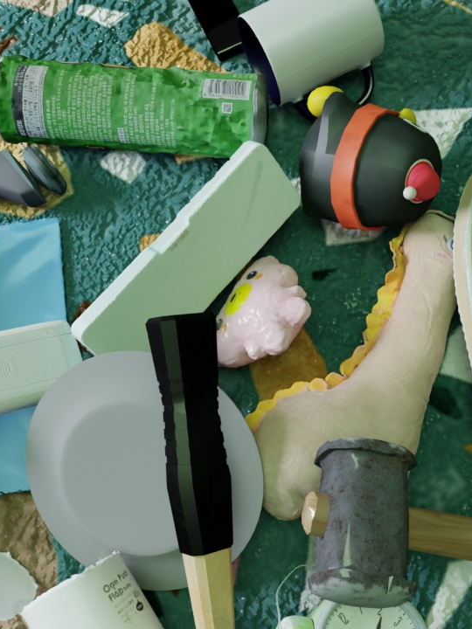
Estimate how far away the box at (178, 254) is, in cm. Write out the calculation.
Opposite edges: (277, 162), (95, 354)
Actual size ≈ 20.7 cm
Size in the image = sqrt((277 - 95)^2 + (354 - 162)^2) = 265 px
Focal length ≈ 800 px
Depth = focal length * actual size / size in the image = 800 * 20.7 / 265 = 62.5 cm
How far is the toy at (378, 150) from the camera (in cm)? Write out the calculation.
Opposite edges: (299, 158), (441, 158)
Actual size ≈ 10.7 cm
Size in the image = 441 - 299 = 142 px
Depth = focal length * actual size / size in the image = 800 * 10.7 / 142 = 60.3 cm
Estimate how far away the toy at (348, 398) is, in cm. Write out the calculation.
Opposite edges: (453, 277), (264, 507)
Actual size ≈ 22.0 cm
Size in the image = sqrt((453 - 264)^2 + (507 - 277)^2) = 298 px
Depth = focal length * actual size / size in the image = 800 * 22.0 / 298 = 59.1 cm
